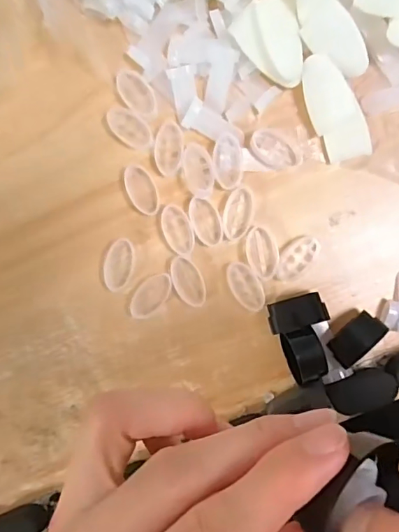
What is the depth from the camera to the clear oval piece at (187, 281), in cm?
28.7
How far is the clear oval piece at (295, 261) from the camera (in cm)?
28.1
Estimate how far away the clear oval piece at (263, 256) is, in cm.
28.2
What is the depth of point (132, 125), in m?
0.282
